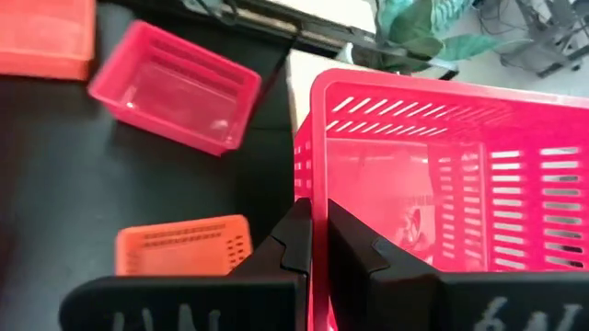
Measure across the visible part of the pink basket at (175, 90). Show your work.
Actual size ≈ 11.3 cm
Edge pixels: (156, 134), (195, 45)
Apparent size = √((195 - 156)² + (134 - 45)²) = 97 px
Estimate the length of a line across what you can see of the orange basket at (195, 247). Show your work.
Actual size ≈ 11.7 cm
Edge pixels: (116, 258), (250, 242)
Apparent size = √((250 - 116)² + (258 - 242)²) = 135 px
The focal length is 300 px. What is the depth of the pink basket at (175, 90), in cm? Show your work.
Depth = focal length × actual size / apparent size = 300 × 11.3 / 97 = 34.9 cm
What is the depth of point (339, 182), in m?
0.18
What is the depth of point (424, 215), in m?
0.19
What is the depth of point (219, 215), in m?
0.34
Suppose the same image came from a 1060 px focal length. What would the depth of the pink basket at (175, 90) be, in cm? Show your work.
Depth = focal length × actual size / apparent size = 1060 × 11.3 / 97 = 123.5 cm
